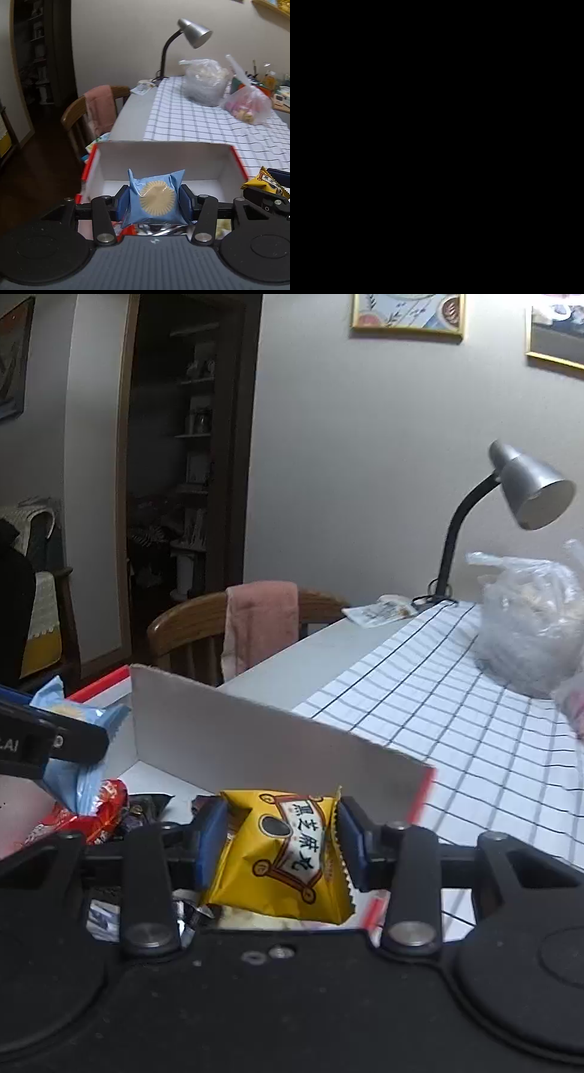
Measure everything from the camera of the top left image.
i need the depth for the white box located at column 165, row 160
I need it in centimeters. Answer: ~34.0 centimeters
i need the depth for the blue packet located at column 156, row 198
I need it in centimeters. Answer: ~13.8 centimeters
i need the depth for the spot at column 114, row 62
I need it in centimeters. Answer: ~100.8 centimeters
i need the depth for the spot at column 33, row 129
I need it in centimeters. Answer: ~182.7 centimeters
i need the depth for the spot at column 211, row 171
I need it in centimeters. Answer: ~35.6 centimeters
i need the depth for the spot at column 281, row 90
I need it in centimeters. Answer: ~78.5 centimeters
